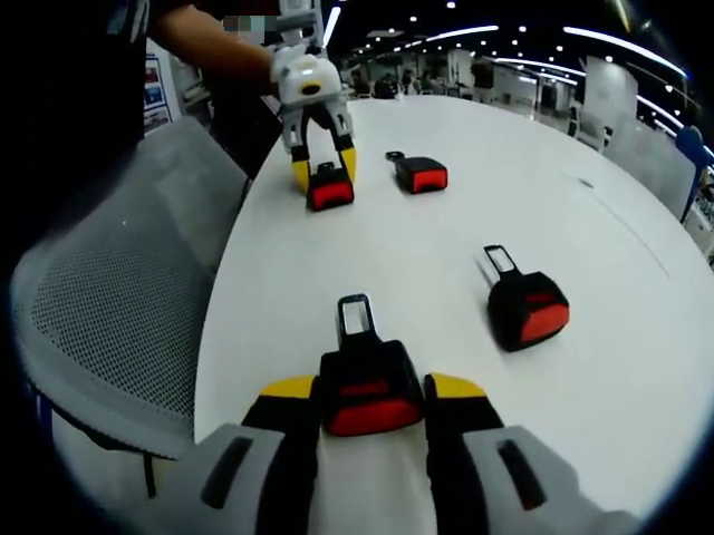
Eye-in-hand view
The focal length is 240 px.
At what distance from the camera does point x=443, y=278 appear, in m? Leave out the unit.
0.173
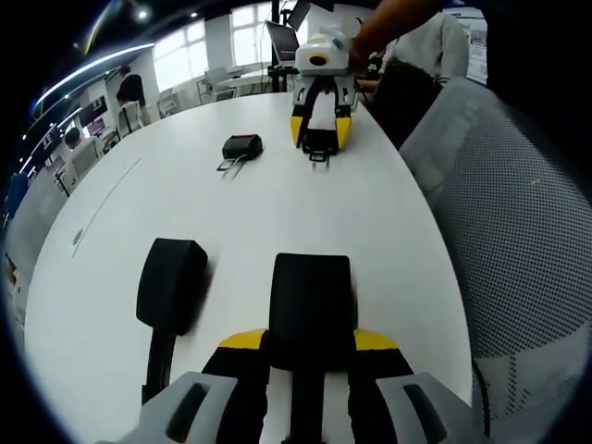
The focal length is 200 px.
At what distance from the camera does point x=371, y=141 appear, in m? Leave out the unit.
0.291
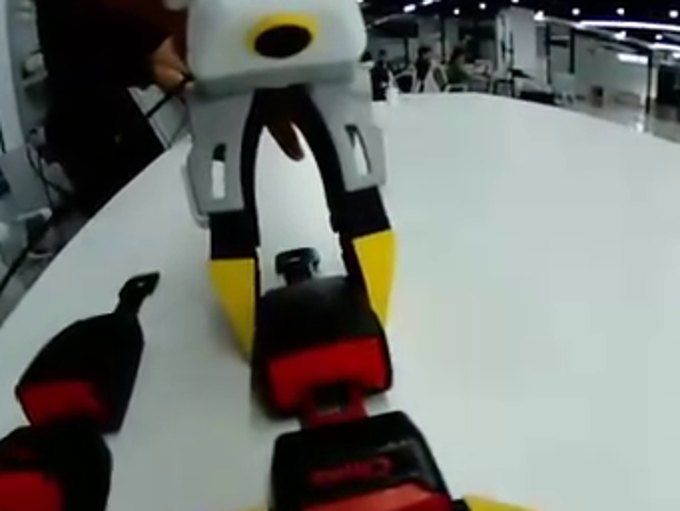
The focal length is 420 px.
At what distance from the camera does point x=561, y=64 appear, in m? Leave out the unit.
4.937
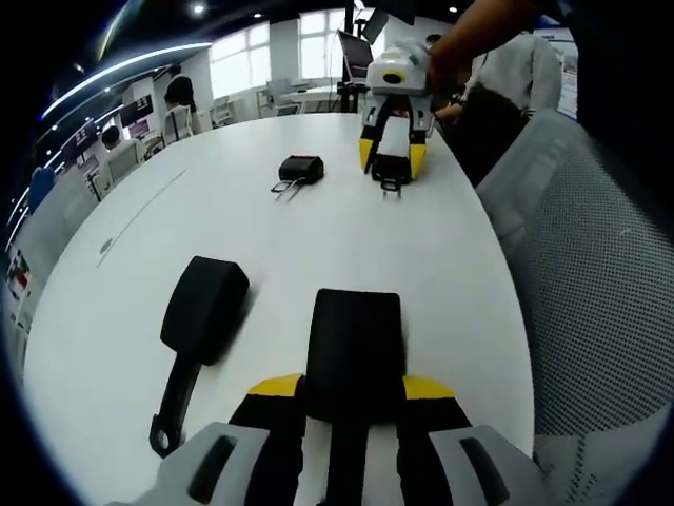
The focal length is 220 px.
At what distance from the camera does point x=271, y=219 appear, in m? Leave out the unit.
0.223
